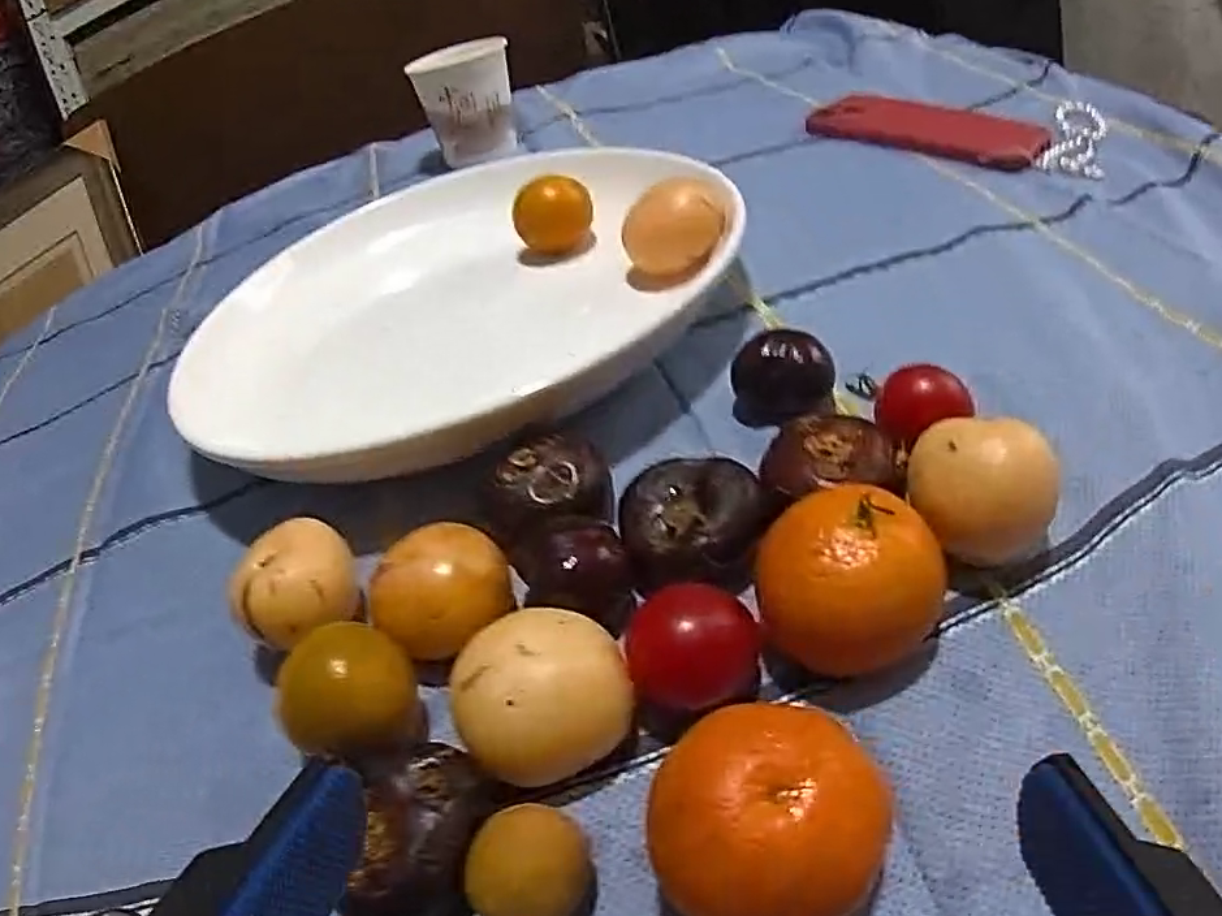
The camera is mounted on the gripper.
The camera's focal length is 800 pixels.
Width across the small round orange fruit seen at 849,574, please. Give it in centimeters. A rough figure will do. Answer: 4
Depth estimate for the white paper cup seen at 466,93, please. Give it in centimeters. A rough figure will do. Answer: 46
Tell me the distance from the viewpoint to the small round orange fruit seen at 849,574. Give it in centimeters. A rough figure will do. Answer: 17
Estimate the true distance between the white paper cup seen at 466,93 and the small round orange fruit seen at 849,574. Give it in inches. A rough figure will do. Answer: 18
